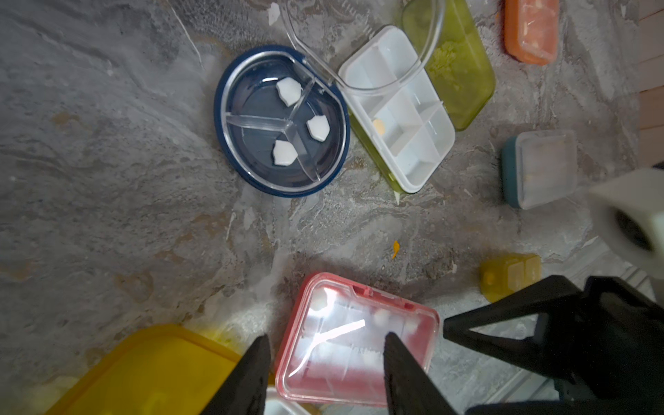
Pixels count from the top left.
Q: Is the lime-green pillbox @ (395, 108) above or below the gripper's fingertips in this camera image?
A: above
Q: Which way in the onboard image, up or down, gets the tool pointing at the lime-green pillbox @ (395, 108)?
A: up
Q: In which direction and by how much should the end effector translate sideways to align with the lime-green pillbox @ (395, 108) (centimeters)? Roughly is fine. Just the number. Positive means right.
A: 5
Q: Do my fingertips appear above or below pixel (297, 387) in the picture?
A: above
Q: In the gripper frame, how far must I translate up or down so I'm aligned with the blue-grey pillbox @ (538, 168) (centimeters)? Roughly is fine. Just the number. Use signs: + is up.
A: 2
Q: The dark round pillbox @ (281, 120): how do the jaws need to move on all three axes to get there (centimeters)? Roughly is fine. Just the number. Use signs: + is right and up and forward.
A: -3, 7, 8
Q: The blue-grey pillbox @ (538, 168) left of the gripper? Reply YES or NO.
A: NO
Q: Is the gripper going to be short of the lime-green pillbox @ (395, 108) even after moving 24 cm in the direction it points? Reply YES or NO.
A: NO
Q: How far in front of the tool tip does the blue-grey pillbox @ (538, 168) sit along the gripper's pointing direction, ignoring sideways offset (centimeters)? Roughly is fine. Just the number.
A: 15
